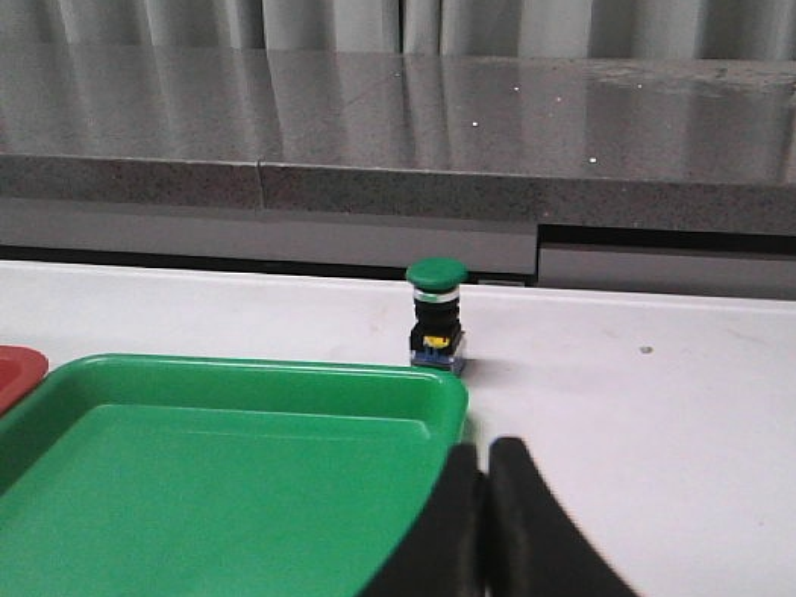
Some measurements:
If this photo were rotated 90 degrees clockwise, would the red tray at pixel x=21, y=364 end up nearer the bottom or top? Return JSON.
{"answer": "top"}
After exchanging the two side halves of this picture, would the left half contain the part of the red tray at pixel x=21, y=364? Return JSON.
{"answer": "no"}
